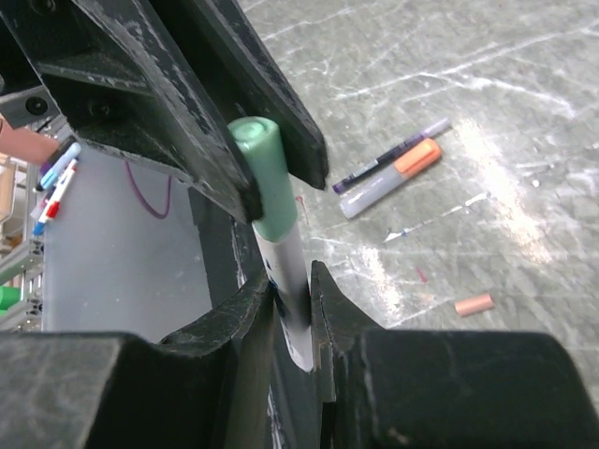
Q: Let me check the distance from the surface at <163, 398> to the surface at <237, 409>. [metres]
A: 0.027 m
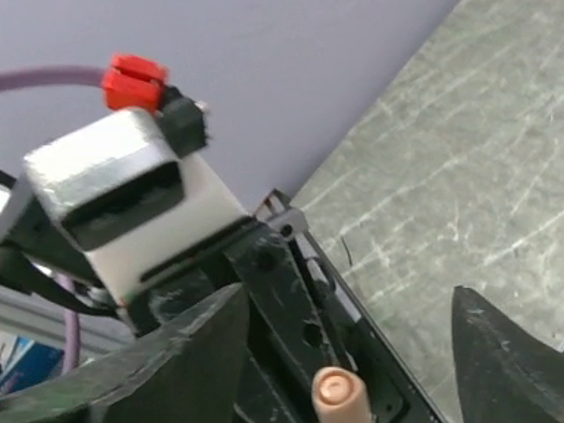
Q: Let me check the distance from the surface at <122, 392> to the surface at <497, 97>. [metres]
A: 0.584 m
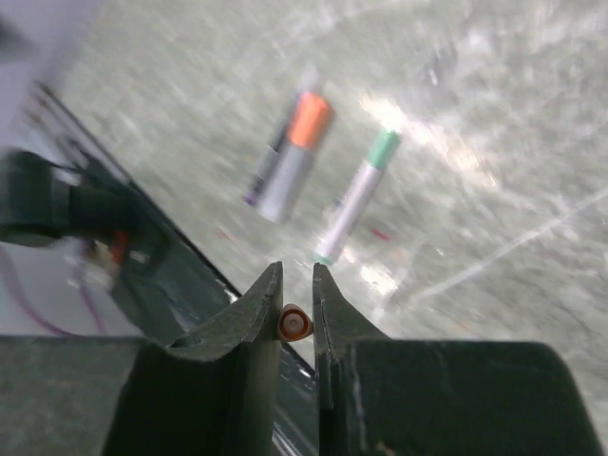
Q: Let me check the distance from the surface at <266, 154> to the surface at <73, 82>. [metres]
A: 0.388 m
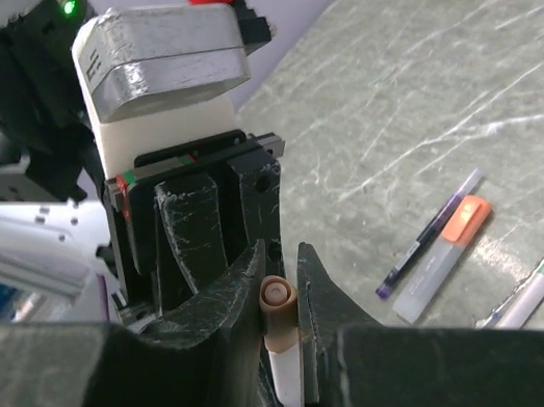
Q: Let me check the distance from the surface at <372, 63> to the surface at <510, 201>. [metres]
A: 0.272 m
